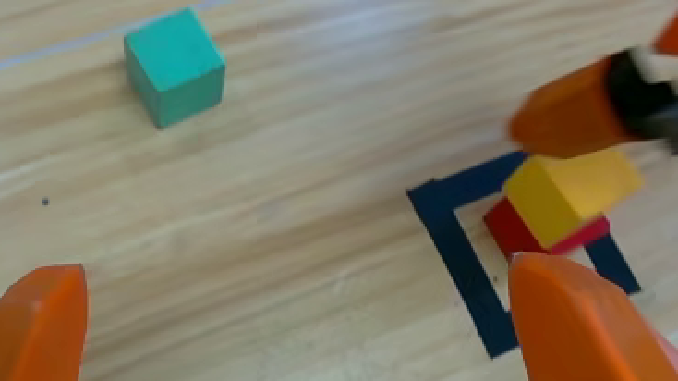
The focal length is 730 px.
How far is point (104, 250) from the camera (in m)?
0.384
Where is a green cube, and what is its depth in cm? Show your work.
Position in the image: (174, 65)
Endpoints: (154, 21), (197, 114)
Size in the image = √((197 - 154)² + (114 - 21)²) = 102 px
Physical size ≈ 5.4 cm
Depth = focal length × physical size / size in the image = 730 × 5.4 / 102 = 38.6 cm
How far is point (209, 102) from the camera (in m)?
0.411
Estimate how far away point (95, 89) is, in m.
0.414
